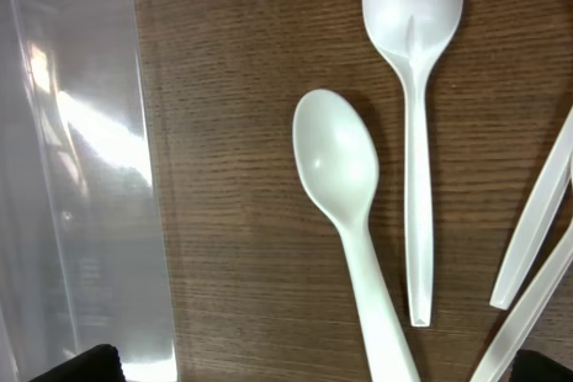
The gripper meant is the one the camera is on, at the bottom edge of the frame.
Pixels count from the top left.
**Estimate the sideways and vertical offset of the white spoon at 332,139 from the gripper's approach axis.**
1 centimeter right / 3 centimeters up.

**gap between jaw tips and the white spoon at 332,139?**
10 centimeters.

